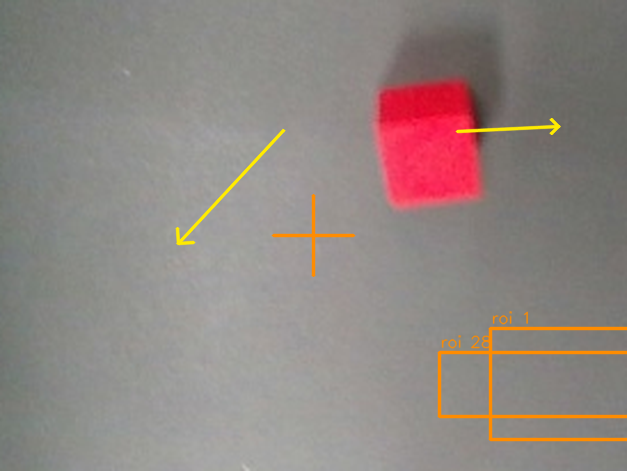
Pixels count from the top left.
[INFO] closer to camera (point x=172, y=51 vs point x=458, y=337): point x=172, y=51
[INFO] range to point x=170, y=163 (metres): 0.384
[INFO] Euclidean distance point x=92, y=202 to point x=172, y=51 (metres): 0.080
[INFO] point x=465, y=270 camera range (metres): 0.398
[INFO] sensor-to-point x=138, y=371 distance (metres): 0.445
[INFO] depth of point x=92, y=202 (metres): 0.398
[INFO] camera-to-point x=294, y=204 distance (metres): 0.389
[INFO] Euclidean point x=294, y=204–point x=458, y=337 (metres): 0.102
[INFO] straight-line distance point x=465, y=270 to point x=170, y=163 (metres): 0.136
